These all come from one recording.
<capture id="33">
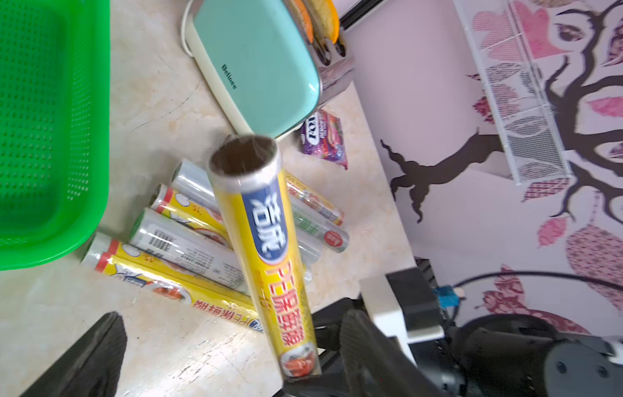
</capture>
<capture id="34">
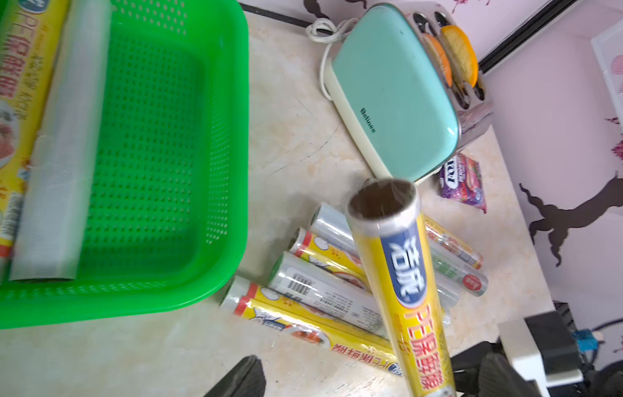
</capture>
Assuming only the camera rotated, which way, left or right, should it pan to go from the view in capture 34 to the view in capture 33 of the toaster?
right
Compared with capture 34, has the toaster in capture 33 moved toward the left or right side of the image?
left
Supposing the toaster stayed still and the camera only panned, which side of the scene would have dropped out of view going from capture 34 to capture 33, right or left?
left
